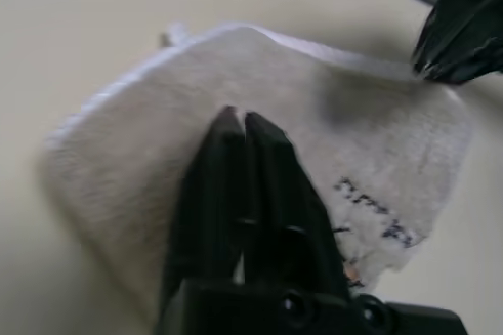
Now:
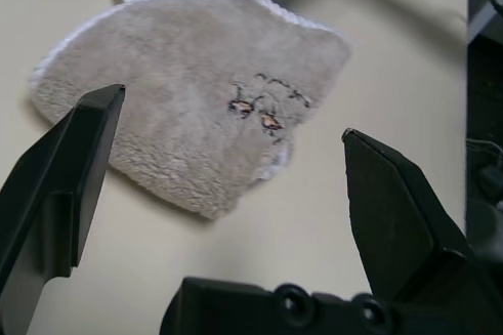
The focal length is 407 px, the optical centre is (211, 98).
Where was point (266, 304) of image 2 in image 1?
on the gripper
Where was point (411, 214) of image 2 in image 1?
on the gripper
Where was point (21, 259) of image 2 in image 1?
on the gripper
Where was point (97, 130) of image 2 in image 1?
on the gripper
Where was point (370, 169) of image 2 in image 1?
on the gripper
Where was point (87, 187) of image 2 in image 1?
on the gripper
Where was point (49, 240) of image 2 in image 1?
on the gripper
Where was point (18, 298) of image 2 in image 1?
on the gripper
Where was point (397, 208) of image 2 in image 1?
on the gripper
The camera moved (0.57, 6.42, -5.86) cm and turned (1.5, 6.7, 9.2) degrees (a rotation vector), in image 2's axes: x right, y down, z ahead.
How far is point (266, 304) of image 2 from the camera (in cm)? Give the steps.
In image 1: it moves with the camera, so can't triangulate
Depth by eye ~ 6.0 cm
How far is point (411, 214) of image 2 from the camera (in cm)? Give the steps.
In image 1: it moves with the camera, so can't triangulate
Depth by eye ~ 8.9 cm
